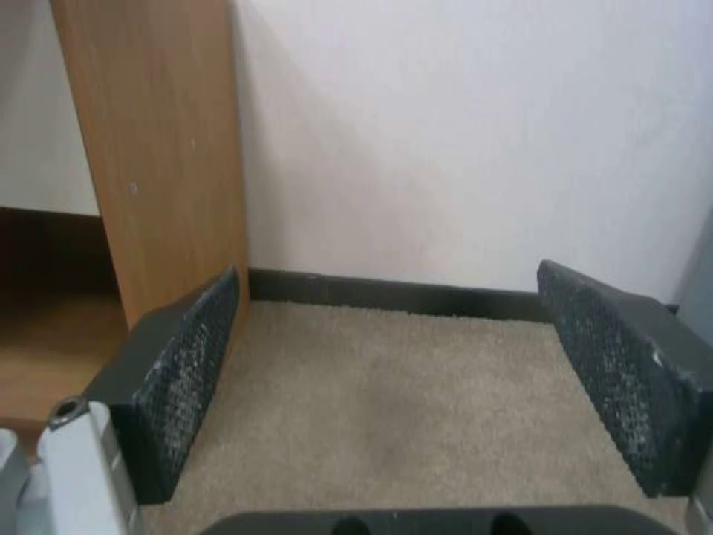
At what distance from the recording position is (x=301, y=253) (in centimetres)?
73.2

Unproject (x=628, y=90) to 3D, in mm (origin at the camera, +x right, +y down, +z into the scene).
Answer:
(426, -209, 557)

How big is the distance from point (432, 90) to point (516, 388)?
42.9 centimetres

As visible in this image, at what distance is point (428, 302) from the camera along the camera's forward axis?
75.5cm

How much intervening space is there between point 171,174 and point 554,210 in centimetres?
62.1

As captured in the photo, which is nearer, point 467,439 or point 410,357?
point 467,439

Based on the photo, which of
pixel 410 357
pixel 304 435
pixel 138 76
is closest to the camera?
pixel 138 76

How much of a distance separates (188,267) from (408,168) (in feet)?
1.243

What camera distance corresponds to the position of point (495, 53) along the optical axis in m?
0.550

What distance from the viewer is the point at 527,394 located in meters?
0.662

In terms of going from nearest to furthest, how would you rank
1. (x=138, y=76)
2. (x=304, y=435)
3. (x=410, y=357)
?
(x=138, y=76), (x=304, y=435), (x=410, y=357)

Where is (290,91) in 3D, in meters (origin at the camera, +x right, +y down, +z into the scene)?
(-0.110, -0.221, 0.597)

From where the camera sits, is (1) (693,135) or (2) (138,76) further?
(1) (693,135)

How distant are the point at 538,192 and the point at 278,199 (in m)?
0.474

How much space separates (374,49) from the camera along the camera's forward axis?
0.562 meters

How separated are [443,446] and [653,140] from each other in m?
0.516

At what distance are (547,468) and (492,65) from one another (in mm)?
479

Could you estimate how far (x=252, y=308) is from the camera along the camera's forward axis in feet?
2.404

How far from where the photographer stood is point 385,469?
518mm

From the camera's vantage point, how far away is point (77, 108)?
294 millimetres

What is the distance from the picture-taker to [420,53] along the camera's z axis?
558mm

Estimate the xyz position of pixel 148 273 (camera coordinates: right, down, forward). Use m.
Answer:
(-0.225, 0.004, 0.388)

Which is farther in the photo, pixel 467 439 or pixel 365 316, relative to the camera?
pixel 365 316
